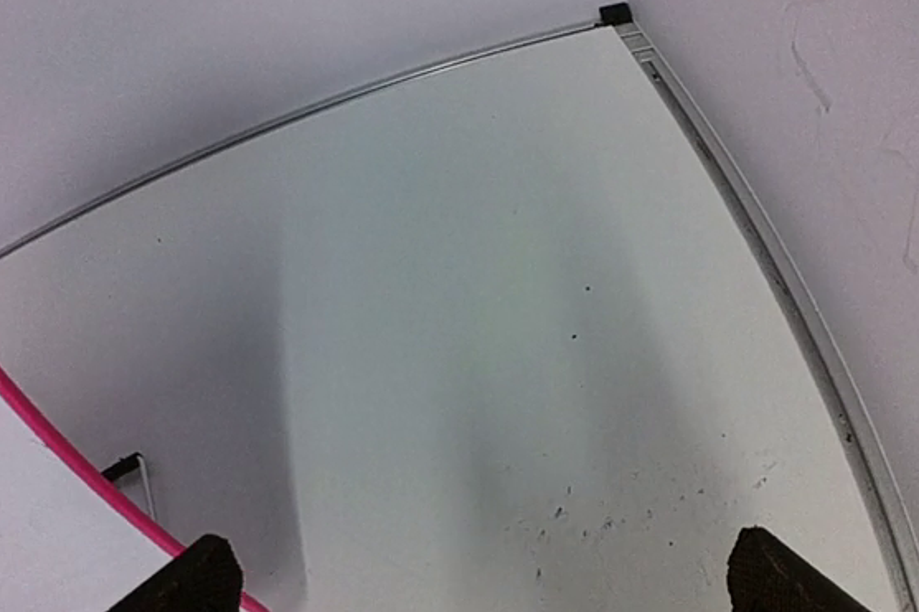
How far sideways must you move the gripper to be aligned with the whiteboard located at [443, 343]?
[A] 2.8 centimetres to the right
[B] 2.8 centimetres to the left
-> [B] 2.8 centimetres to the left
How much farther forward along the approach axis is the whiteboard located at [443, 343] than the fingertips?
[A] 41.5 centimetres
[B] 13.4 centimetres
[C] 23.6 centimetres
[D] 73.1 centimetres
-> [C] 23.6 centimetres
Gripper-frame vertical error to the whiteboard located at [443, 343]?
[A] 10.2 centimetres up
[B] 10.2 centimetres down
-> [B] 10.2 centimetres down
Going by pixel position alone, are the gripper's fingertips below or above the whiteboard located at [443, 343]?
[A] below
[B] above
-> [A] below
